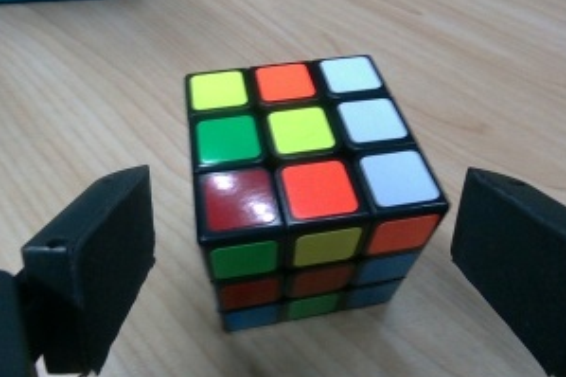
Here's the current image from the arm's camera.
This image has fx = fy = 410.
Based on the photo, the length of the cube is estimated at 7.3 centimetres.
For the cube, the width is 5.1 centimetres.
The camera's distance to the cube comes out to 8.9 centimetres.
